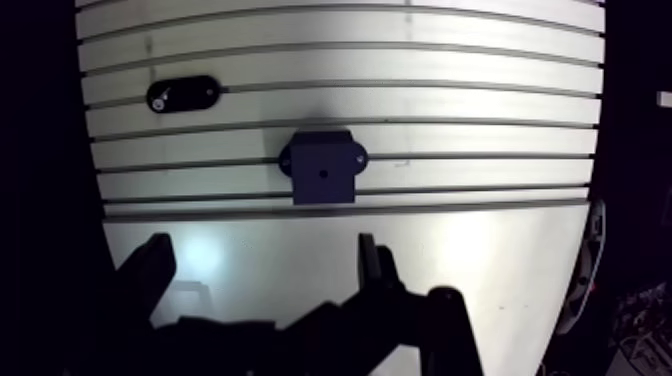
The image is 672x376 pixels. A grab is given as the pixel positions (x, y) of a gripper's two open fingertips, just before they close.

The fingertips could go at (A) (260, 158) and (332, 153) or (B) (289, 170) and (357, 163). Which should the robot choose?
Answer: B

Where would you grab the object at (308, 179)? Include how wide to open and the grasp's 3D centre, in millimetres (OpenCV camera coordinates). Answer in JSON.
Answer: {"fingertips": [[286, 167], [359, 165]], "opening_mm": 90, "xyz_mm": [-11, -40, 475]}

